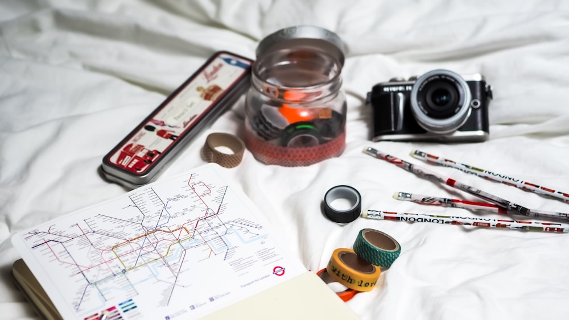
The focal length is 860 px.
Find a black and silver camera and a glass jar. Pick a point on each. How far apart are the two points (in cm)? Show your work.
Black and silver camera: pixel (431, 107), depth ~ 83.6 cm
Glass jar: pixel (297, 98), depth ~ 81.5 cm
Gap across the image ~ 13.1 cm
Depth gap = 83.6 - 81.5 = 2.1 cm
Distance = sqrt(gap across the image**2 + depth gap**2) = sqrt(13.1**2 + 2.1**2) = 13.3 cm
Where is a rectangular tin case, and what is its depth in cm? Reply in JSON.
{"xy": [178, 120], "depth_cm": 85.2}
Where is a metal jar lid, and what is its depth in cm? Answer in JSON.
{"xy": [303, 41], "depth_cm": 85.7}
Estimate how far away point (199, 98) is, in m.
0.88
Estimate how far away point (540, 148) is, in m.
0.81
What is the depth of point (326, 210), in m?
0.76
